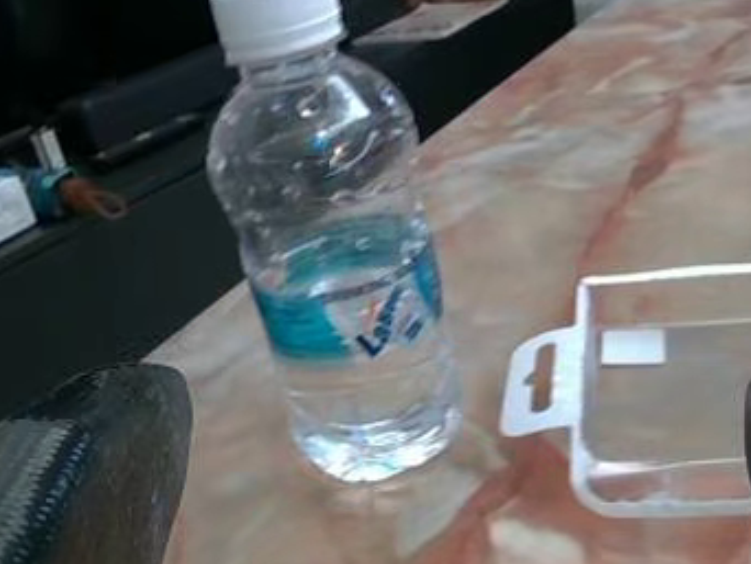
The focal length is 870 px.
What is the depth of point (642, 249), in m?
0.33
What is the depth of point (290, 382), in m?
0.23
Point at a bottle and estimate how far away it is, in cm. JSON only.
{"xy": [312, 156], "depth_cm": 20.4}
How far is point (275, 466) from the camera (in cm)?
26.0
